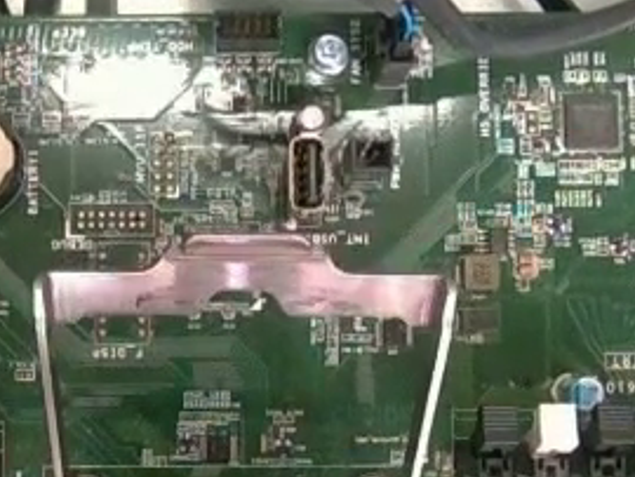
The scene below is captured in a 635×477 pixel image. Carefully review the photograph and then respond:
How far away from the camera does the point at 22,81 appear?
0.183 metres

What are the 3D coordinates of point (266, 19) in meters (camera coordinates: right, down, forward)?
(-0.010, -0.042, 0.188)

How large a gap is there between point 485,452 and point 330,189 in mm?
58

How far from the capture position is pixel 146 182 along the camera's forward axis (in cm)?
18.3

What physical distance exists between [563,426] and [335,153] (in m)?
0.067

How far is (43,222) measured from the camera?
0.179m

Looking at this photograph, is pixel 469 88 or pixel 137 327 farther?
pixel 469 88

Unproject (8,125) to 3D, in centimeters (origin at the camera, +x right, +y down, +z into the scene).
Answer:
(-5.9, -2.2, 17.6)

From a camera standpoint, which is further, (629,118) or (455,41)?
(629,118)

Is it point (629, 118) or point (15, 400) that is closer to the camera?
point (15, 400)

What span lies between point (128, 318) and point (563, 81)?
3.85 inches

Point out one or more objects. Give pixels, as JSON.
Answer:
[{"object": "cpu cover", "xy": [241, 290]}]

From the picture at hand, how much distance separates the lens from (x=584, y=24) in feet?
0.624

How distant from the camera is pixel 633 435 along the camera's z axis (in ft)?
0.545

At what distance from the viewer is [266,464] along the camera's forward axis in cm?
17.6

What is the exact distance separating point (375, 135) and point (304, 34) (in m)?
0.024

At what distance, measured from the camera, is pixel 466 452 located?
0.591ft

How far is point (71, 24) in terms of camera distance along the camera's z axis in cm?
18.7
